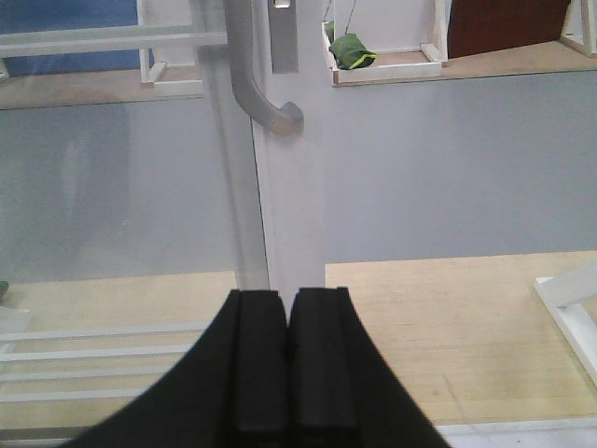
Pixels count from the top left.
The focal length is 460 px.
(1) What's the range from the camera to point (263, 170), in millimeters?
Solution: Its depth is about 535 mm.
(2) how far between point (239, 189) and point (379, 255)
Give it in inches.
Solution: The distance is about 38.4 in.
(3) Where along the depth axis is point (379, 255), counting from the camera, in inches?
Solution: About 57.3 in.
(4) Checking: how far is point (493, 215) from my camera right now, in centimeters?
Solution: Point (493, 215) sits about 161.1 cm away.
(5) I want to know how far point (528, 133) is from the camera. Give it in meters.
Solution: The depth is 2.104 m.
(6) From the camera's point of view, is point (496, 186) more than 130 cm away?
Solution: yes
